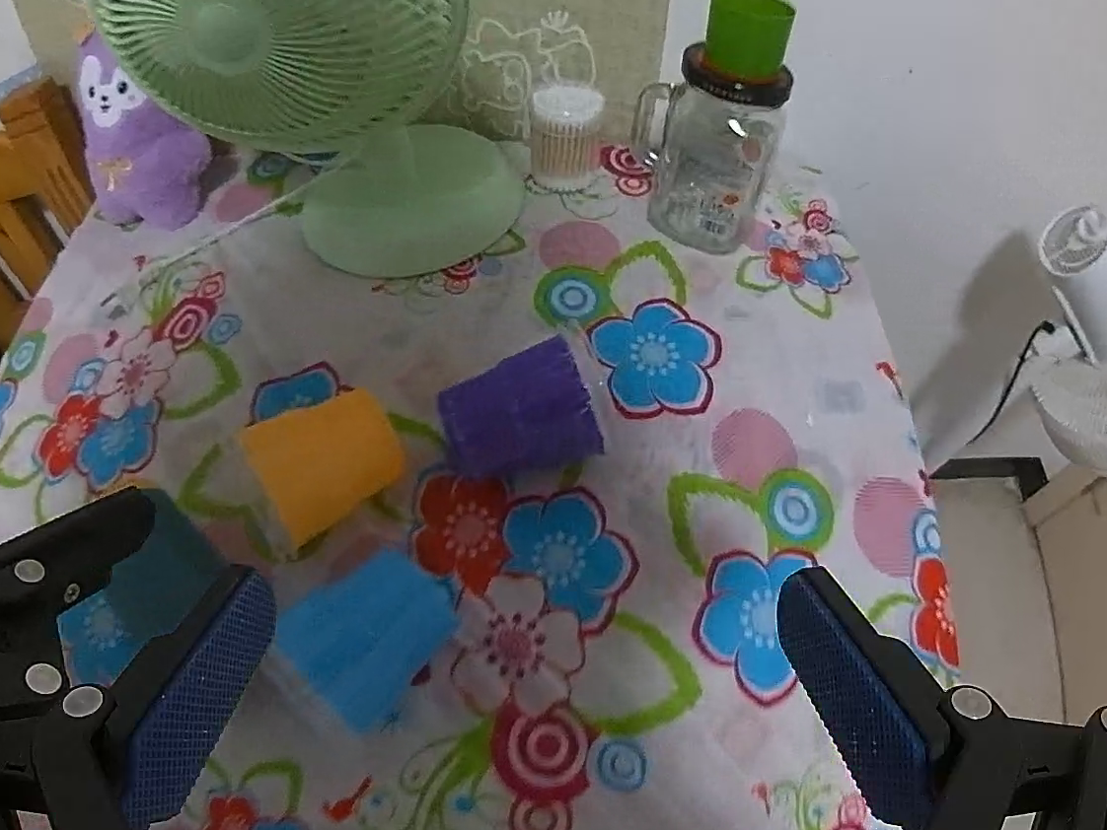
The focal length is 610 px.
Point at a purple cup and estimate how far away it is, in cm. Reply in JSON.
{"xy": [521, 408], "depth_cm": 28.9}
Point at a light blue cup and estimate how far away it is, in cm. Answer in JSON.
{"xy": [368, 637], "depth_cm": 23.2}
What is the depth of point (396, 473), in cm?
30.8
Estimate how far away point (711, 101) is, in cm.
33.2
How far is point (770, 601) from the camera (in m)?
0.291
